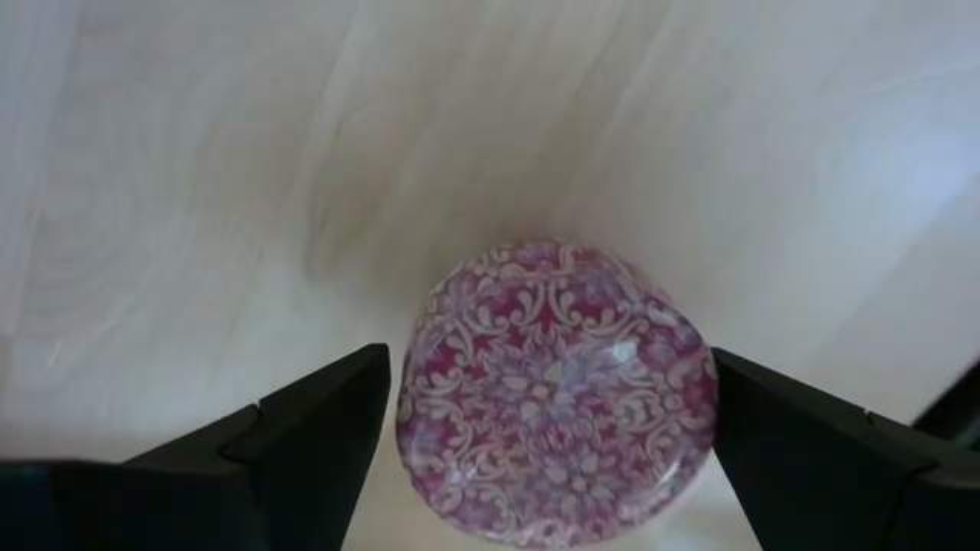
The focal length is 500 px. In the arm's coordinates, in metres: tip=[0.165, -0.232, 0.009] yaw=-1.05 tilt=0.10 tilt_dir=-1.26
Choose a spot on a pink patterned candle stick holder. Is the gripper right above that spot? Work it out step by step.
Pink patterned candle stick holder: at (555, 389)
Going straight down, the gripper lands at: (540, 366)
Error right in the image ≈ -0.002 m
Error up in the image ≈ 0.008 m (measured parallel to the ground, though from here the point appears below the landing spot)
Image right, in the arm's axes = (cos(yaw), sin(yaw)) = (cos(-1.05), sin(-1.05)) = (0.498, -0.867)
Image up, in the arm's axes = (-sin(yaw), cos(yaw)) = (0.867, 0.498)
Move = error right * image right + error up * image up = -0.002 * (0.498, -0.867) + 0.008 * (0.867, 0.498) = (0.006, 0.006) m
New position = tip + move = (0.165, -0.232) + (0.006, 0.006) = (0.171, -0.226) m
Distance to move = sqrt(0.006^2 + 0.006^2) = 0.008 m
Lined up (within 0.02 m)? 0.008 < 0.02, so yes
